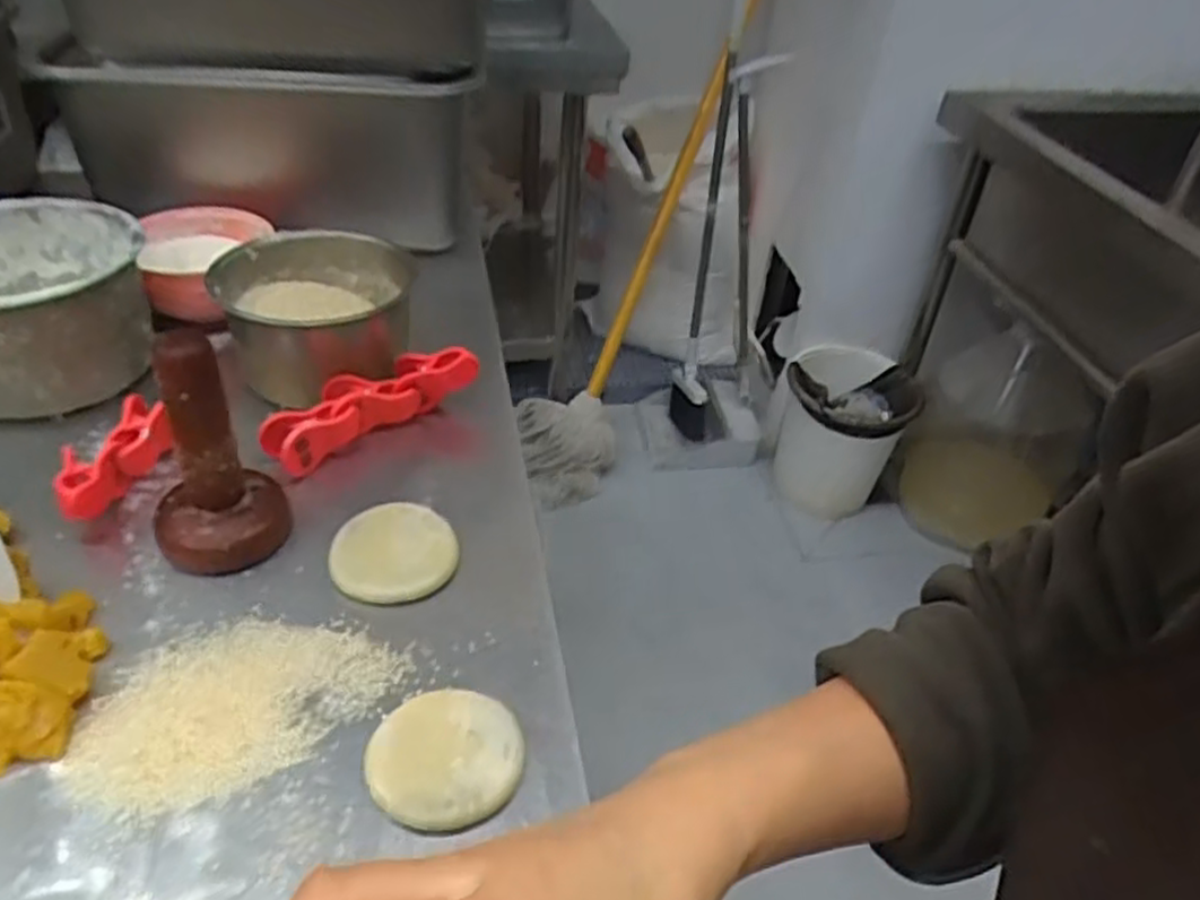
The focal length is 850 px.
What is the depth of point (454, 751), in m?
0.371
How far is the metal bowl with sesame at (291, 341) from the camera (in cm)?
59.8
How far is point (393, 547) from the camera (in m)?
0.462
